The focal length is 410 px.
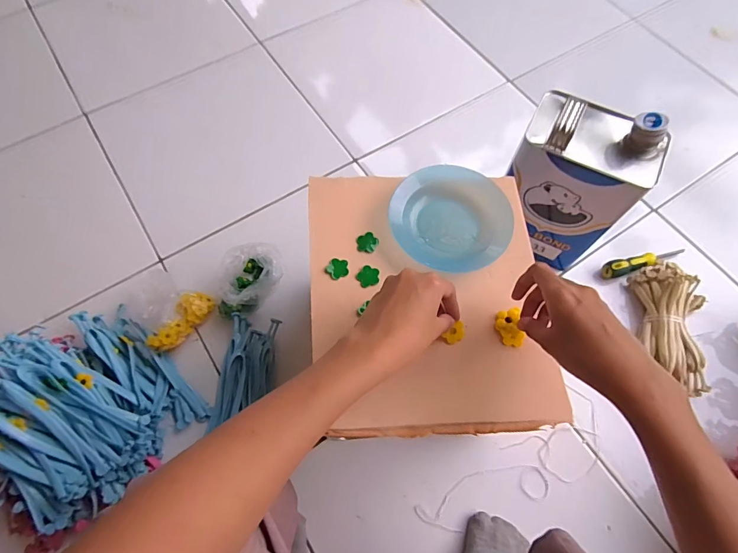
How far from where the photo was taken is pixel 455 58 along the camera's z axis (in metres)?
1.028

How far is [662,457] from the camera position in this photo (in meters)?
0.253

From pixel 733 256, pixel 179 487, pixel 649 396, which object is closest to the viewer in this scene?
pixel 179 487

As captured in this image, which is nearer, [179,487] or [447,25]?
[179,487]

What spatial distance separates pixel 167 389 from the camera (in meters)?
0.591

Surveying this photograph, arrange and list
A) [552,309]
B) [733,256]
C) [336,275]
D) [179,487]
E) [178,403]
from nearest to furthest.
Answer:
[179,487], [552,309], [336,275], [178,403], [733,256]

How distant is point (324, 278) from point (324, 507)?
0.331 meters

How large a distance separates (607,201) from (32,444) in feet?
2.522

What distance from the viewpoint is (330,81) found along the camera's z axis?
1.081m

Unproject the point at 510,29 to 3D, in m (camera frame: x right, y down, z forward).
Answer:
(0.334, -0.584, 0.975)

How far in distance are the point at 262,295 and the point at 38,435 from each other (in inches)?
12.29

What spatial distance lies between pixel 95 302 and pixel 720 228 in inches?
51.45

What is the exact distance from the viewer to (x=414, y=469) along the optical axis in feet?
1.883

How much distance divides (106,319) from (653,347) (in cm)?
83.3

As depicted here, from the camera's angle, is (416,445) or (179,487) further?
(416,445)

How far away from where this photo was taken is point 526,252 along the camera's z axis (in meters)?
0.444

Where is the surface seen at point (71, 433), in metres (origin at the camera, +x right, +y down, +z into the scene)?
(-0.361, 0.190, 0.501)

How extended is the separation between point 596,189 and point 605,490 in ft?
1.327

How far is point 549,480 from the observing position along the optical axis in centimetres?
57.2

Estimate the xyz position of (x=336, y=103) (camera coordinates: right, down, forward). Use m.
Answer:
(-0.088, -0.463, 1.107)

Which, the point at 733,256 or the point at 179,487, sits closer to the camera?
the point at 179,487

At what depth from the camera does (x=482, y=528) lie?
53.2cm

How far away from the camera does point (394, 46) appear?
104.1 centimetres
